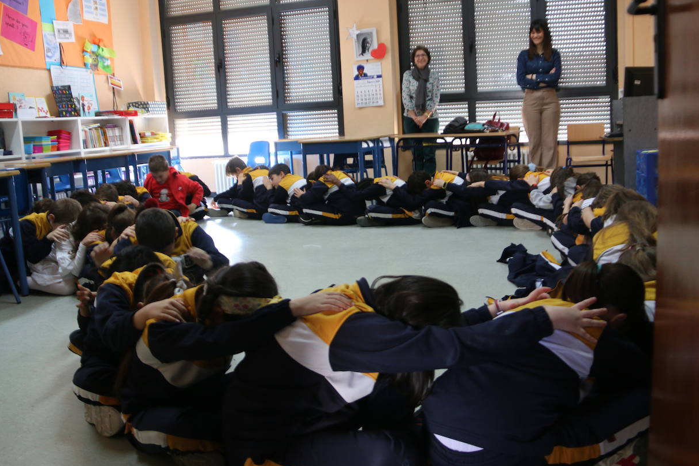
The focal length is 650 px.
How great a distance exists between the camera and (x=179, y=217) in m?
3.27

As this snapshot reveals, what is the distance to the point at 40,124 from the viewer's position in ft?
22.8

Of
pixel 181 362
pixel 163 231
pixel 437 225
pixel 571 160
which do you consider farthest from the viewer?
pixel 571 160

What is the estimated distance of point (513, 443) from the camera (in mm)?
1374

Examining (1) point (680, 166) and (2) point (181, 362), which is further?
(2) point (181, 362)

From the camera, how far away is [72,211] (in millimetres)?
3776

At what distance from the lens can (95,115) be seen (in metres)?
7.40

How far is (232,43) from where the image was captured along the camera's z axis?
27.5ft

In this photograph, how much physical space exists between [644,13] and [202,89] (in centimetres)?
827

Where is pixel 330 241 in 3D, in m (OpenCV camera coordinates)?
(-0.14, 0.07, 4.87)

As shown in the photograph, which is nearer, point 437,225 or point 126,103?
point 437,225

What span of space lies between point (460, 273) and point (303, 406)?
2269mm

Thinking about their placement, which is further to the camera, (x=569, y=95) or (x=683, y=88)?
(x=569, y=95)

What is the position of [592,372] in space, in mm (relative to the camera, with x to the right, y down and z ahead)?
(548, 315, 1466)

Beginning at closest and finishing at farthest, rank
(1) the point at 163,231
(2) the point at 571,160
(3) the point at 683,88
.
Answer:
(3) the point at 683,88 → (1) the point at 163,231 → (2) the point at 571,160

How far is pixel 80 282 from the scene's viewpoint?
345 cm

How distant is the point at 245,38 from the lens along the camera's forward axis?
27.3ft

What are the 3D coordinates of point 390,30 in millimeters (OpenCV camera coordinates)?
(482, -2355, 7527)

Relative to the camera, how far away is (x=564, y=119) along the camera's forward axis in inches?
294

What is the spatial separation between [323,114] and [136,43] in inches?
106

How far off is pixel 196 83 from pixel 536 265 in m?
6.51

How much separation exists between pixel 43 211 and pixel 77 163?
179 cm

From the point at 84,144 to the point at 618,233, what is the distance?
6.22 metres
